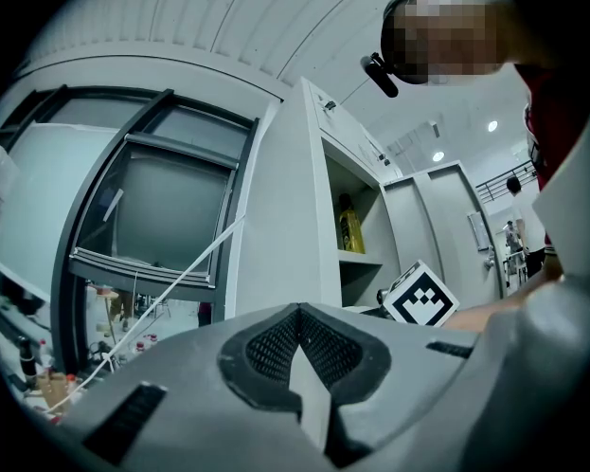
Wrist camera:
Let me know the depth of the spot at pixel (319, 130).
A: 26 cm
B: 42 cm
A
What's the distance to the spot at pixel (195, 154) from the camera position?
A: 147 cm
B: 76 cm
B
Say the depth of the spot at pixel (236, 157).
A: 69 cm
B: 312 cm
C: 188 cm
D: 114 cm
D
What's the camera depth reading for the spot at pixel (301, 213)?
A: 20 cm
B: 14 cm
A
